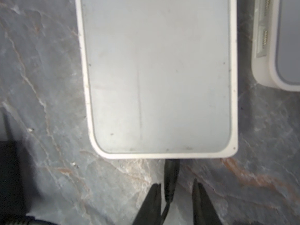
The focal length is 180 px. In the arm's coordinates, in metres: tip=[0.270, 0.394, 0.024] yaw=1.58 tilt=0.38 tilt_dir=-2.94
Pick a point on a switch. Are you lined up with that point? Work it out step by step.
Switch: pixel (158, 51)
Where the gripper would land: (174, 187)
Offset right in the picture ≈ -0.005 m
Offset up in the picture ≈ 0.069 m
Picture right, in the arm's axes = (cos(yaw), sin(yaw)) = (cos(1.58), sin(1.58)) = (-0.009, 1.000)
Picture up, in the arm's axes = (-sin(yaw), cos(yaw)) = (-1.000, -0.009)
Move = offset right × picture right + offset up × picture up = -0.005 × (-0.009, 1.000) + 0.069 × (-1.000, -0.009) = (-0.069, -0.006) m
Goal = tip + move = (0.270, 0.394) + (-0.069, -0.006) = (0.201, 0.388) m
Length of the move = √((-0.069)² + (-0.006)²) = 0.069 m
Lined up (within 0.02 m)? 0.069 ≥ 0.02, so no
